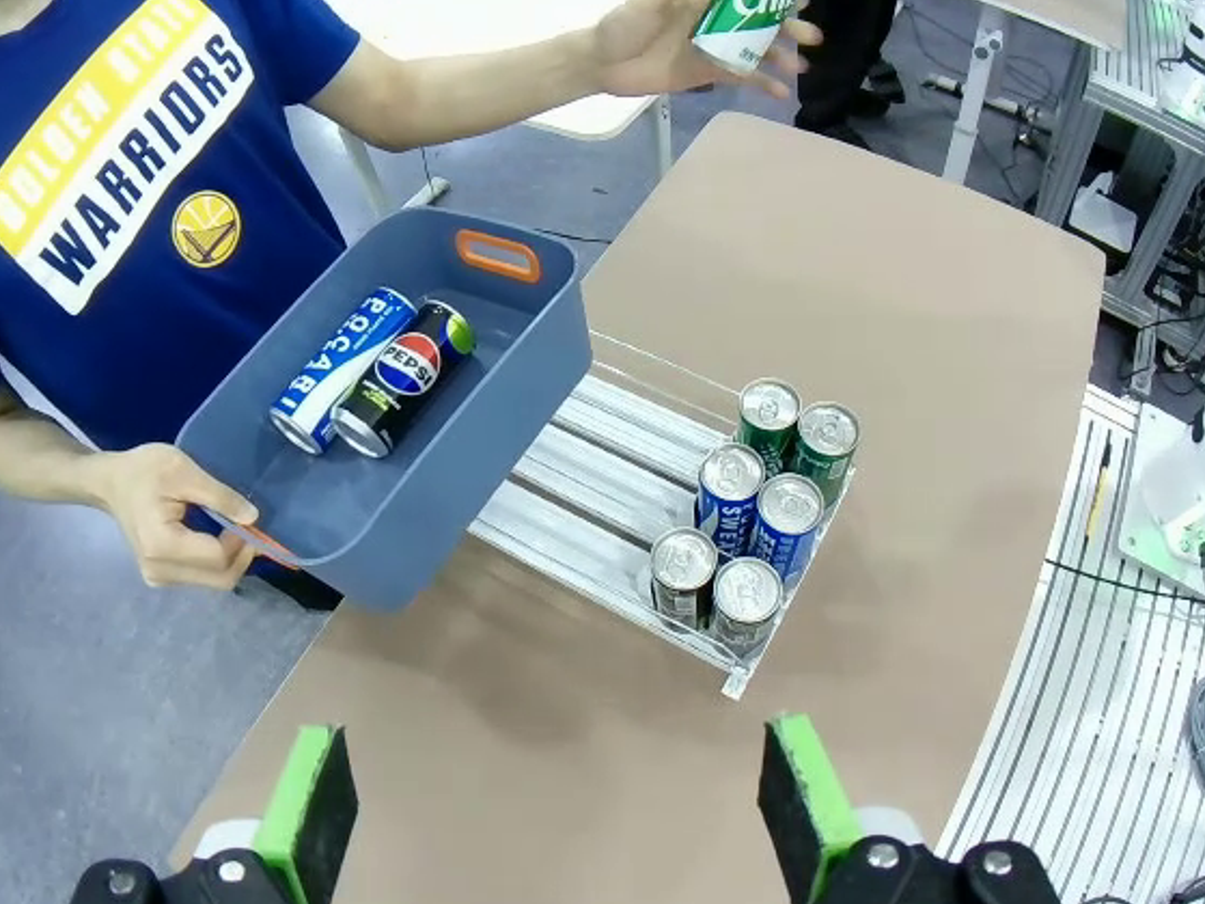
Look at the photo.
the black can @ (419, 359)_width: 5.1cm.
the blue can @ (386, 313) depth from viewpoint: 59.1cm.
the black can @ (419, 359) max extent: 13.3cm.
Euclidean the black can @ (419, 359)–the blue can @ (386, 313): 5.4cm.
